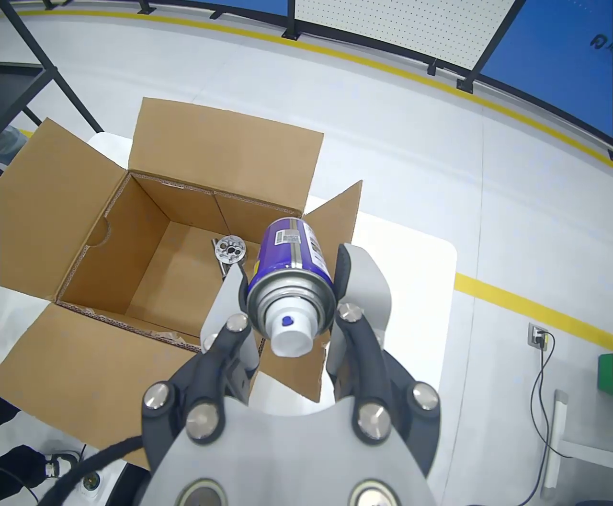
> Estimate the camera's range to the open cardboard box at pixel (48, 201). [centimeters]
approximately 30.7 cm
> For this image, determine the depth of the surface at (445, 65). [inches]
approximately 67.7 in
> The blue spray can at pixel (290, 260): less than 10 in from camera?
yep
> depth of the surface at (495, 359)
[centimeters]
approximately 105.3 cm
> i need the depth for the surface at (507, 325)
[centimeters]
approximately 111.8 cm
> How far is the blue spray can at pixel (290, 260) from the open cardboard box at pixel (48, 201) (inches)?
approximately 16.3 in
